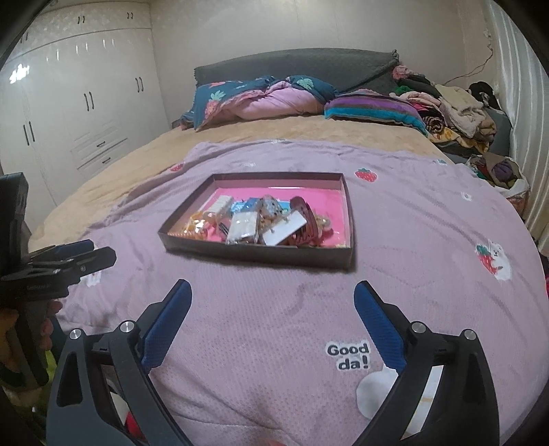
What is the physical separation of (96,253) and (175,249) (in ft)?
0.653

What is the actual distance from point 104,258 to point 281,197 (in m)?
0.343

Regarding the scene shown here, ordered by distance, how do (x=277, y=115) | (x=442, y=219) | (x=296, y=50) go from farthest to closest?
1. (x=296, y=50)
2. (x=277, y=115)
3. (x=442, y=219)

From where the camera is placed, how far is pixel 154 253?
33.1 cm

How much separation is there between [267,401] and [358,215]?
12.45 inches

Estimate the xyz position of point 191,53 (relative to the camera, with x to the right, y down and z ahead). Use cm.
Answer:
(-101.4, -214.2, 181.9)

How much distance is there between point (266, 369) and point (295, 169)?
1.482 ft

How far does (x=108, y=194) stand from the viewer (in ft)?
2.102

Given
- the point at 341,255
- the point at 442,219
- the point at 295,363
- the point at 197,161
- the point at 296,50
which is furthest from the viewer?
the point at 296,50

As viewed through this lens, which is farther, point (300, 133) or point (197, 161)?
point (300, 133)

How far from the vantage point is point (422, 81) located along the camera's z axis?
116.7 centimetres

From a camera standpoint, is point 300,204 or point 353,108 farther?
point 353,108

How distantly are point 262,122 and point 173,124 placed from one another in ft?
5.462

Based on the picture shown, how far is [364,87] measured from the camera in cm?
153.3

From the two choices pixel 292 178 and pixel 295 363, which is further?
pixel 292 178

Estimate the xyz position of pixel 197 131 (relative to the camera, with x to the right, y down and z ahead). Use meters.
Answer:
(-0.539, -0.671, 1.329)

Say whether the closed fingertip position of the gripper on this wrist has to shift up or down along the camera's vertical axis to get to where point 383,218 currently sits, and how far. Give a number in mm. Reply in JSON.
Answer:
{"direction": "up", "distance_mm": 49}

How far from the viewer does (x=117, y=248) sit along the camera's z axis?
1.138 ft

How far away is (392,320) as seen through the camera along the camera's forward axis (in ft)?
0.232

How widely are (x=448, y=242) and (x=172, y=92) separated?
3.152m

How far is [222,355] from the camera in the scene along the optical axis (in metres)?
0.190

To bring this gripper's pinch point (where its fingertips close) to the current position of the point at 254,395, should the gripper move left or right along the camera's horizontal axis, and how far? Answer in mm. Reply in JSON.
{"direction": "left", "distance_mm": 19}

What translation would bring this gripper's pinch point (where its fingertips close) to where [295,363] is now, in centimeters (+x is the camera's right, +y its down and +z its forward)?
(2.2, 10.2, 4.9)

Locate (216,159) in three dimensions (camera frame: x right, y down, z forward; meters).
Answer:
(-0.182, -0.213, 0.645)

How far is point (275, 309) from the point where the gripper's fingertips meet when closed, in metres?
0.120

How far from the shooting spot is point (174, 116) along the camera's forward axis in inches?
96.30

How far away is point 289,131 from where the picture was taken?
0.916 metres
